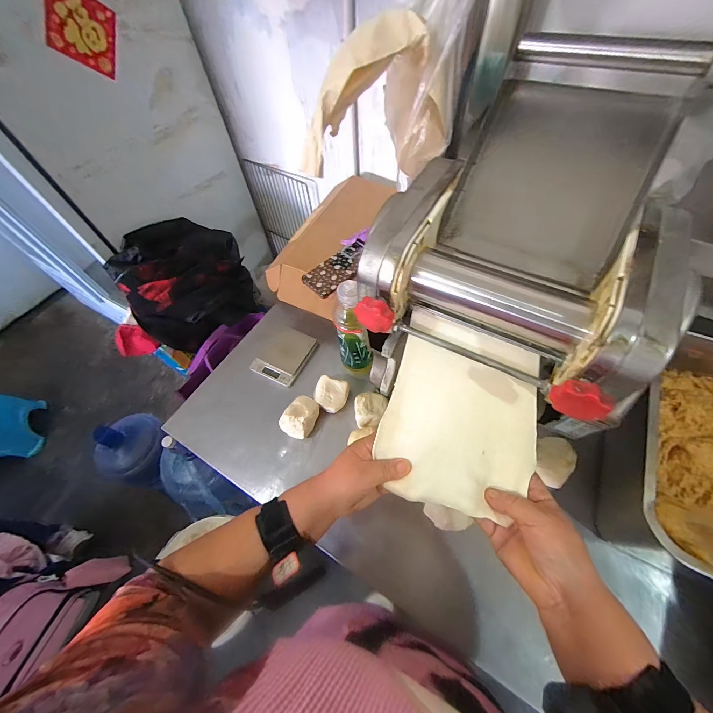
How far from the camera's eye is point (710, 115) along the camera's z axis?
1.570ft

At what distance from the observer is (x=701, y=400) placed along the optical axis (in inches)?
17.21

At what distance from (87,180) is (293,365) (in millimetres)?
708

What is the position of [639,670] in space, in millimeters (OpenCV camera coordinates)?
(202, 223, 220)

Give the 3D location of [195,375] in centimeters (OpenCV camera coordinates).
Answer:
(-42.3, 4.9, 81.2)

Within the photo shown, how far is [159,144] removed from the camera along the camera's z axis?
880mm

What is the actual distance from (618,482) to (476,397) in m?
0.347

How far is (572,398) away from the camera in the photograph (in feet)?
0.878

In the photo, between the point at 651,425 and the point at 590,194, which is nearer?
the point at 590,194

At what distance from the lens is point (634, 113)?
0.343 m

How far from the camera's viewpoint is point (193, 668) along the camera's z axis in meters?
0.230

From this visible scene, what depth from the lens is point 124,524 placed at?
1.160 m

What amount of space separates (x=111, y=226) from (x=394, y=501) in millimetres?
1078

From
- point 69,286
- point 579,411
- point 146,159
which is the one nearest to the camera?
point 579,411

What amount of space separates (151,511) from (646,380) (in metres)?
1.531

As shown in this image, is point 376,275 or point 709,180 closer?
point 376,275

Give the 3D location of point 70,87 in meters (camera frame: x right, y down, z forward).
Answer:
(-0.629, -0.591, 0.680)

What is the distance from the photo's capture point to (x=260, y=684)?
0.211 metres

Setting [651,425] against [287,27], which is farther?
[287,27]

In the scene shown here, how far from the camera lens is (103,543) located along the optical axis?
1118mm

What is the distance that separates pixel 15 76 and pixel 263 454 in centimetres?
88.0

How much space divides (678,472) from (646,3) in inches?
27.53

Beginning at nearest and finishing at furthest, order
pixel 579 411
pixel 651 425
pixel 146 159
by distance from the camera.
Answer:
pixel 579 411, pixel 651 425, pixel 146 159
